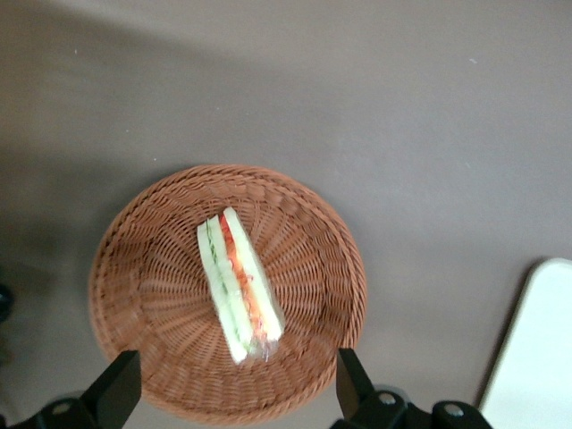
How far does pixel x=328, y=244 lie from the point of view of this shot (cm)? Depth: 38.2 cm.
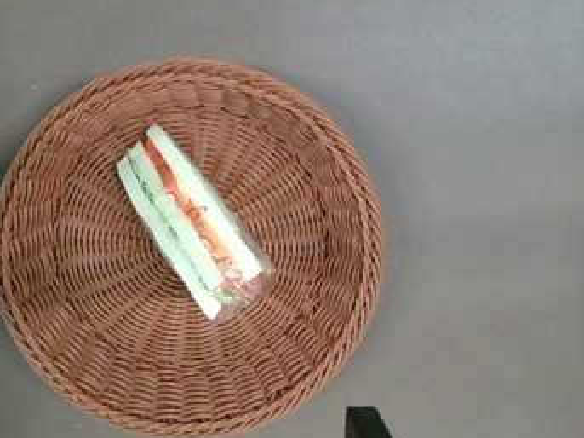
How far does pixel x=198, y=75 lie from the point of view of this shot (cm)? Depth: 45.9 cm.
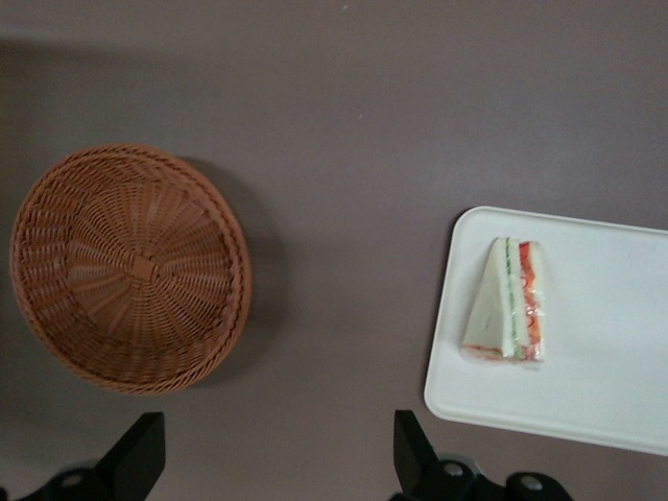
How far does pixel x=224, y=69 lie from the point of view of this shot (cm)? Depth: 47.4 cm.
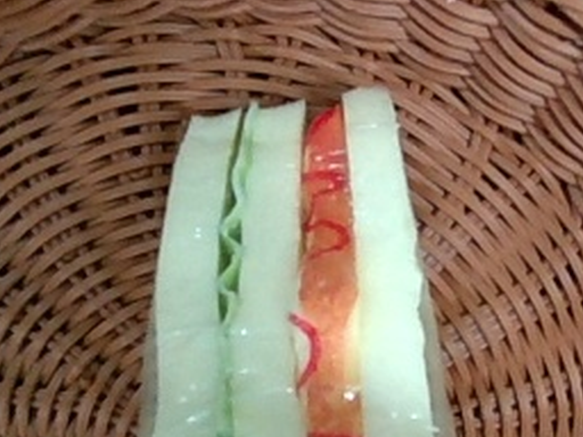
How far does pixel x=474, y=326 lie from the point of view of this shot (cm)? Depth: 21.7 cm.
